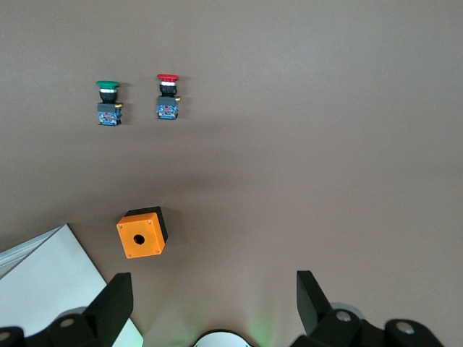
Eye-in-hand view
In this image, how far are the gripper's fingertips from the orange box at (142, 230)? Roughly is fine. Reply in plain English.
41cm in a straight line.

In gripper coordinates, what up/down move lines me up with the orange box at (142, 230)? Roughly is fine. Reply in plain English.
It's 9cm down in the gripper's frame.

